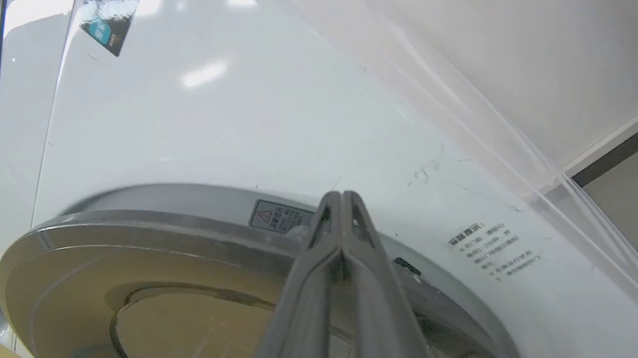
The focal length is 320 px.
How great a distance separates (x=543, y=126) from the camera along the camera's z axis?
61.8 cm

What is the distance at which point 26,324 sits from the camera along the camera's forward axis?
0.28 meters

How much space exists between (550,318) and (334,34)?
0.723 ft

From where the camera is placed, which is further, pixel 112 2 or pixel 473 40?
pixel 473 40

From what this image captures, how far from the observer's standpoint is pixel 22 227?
26.7 centimetres

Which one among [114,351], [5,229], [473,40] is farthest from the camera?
[473,40]

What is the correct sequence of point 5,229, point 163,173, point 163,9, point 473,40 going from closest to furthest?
point 163,9 → point 163,173 → point 5,229 → point 473,40

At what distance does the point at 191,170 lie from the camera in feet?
0.61

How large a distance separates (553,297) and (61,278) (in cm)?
32.5

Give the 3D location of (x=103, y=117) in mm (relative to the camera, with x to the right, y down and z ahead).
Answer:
(-122, -35, 184)

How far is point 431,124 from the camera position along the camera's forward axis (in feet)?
0.47

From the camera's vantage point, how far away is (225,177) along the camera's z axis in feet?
0.61

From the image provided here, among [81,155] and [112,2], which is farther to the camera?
[81,155]

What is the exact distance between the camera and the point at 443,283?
18.3 cm

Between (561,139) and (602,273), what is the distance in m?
0.58

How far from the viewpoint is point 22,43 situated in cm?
17.5

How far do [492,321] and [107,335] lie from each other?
34.8 cm

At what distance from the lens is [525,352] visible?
0.22 meters

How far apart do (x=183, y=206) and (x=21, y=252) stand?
123mm

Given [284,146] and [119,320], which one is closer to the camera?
[284,146]

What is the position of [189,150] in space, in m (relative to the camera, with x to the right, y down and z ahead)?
(-0.072, -0.016, 0.180)

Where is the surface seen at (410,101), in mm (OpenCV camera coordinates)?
(41, -35, 142)

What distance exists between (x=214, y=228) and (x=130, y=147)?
79mm
